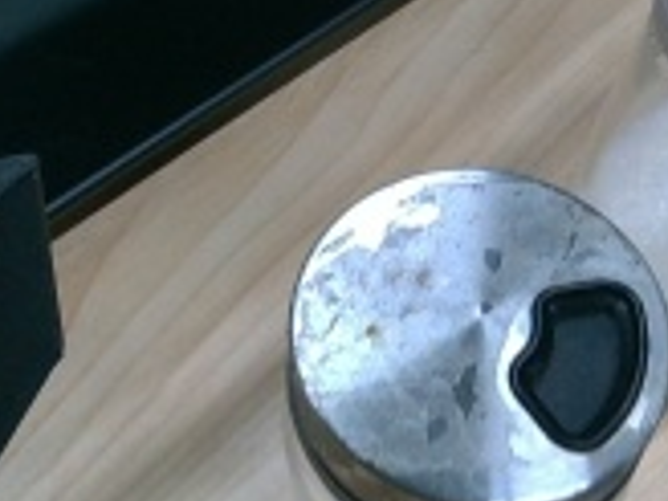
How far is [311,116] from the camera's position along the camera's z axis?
0.854 ft

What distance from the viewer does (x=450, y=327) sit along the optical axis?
114mm

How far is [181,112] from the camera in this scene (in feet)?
0.81

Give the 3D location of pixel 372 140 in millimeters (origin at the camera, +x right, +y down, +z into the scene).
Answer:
(12, -32, 256)

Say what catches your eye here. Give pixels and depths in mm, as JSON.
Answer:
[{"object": "metal shaker lid", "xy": [474, 376], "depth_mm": 110}]

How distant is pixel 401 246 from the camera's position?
12.1cm

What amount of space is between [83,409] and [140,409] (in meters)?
0.01

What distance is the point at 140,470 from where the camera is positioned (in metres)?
0.20

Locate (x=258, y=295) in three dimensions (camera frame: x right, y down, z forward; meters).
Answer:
(-0.019, 0.011, 0.229)

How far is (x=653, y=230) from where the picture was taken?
0.17 metres

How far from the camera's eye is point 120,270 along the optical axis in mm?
234

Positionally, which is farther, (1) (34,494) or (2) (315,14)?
(2) (315,14)

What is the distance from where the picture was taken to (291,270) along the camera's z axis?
233 millimetres

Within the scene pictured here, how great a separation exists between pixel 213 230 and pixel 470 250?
131 mm

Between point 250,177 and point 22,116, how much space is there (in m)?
0.07

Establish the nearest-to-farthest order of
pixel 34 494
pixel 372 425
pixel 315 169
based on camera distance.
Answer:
pixel 372 425 → pixel 34 494 → pixel 315 169

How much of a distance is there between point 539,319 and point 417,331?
0.02 m

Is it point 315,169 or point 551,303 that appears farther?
point 315,169
